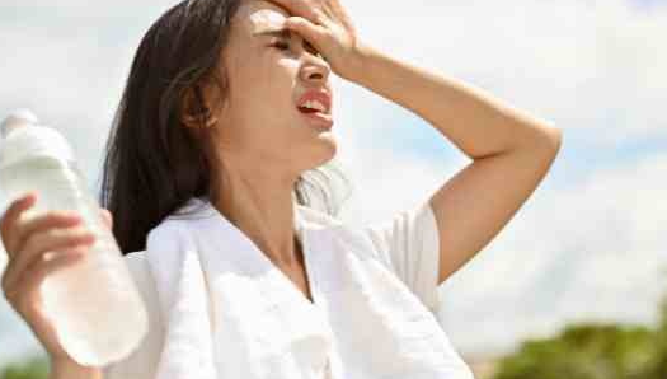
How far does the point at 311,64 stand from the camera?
2.12 meters

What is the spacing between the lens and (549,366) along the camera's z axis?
11830 millimetres

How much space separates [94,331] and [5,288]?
0.11 m

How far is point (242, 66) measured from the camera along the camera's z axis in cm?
212

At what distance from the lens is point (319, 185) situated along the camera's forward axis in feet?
8.20

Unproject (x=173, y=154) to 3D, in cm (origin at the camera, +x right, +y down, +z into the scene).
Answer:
(-24, -5, 217)

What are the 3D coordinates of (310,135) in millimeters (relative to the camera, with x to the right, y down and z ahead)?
(-33, -77, 2074)

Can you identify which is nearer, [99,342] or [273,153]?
[99,342]

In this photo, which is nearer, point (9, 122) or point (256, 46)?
point (9, 122)

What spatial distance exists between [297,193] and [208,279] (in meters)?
0.50

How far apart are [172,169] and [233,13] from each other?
9.9 inches

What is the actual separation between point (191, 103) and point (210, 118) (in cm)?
4

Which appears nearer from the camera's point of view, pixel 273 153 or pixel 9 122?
pixel 9 122

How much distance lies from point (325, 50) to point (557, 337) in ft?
34.8

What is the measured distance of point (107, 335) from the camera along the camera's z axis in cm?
166

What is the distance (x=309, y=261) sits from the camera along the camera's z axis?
2.16 metres

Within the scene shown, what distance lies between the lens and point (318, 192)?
251cm

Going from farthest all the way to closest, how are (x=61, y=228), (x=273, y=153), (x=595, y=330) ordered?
(x=595, y=330), (x=273, y=153), (x=61, y=228)

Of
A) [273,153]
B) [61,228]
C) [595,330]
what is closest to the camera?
[61,228]

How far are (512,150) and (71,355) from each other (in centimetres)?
97

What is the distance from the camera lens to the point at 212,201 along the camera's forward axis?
2154 mm

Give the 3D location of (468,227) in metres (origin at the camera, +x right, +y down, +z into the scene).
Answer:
(0.22, 0.06, 2.34)

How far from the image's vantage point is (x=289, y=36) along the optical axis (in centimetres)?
215
